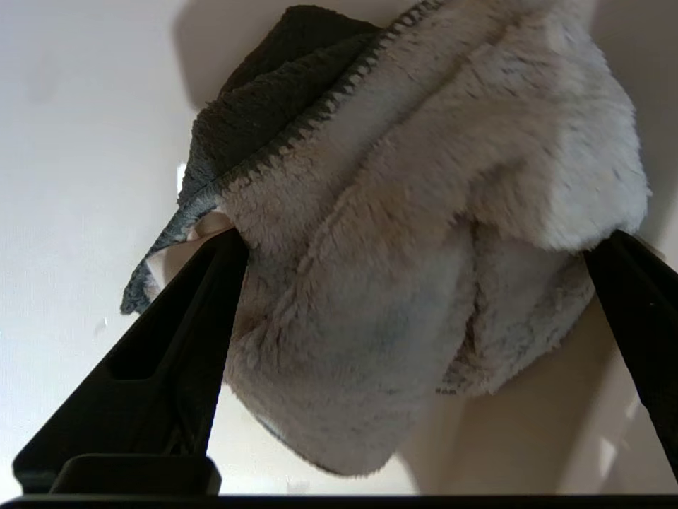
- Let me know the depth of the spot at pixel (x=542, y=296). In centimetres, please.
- 13.8 cm.
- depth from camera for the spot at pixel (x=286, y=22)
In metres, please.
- 0.134 m.
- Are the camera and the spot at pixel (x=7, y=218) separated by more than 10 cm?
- Yes.
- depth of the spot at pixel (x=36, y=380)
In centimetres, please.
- 16.7 cm.
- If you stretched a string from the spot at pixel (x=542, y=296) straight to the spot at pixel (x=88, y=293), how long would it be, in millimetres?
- 148 mm.
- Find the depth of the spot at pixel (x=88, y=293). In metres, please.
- 0.160 m.
